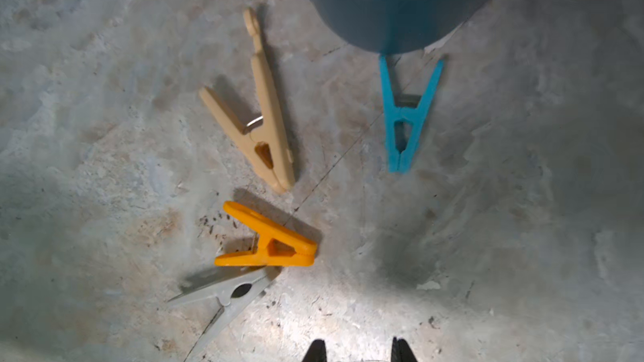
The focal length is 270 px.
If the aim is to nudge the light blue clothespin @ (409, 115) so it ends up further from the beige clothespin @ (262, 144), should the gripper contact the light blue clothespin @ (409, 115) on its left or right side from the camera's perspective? Left.
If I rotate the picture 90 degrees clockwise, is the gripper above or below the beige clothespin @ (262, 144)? Below.
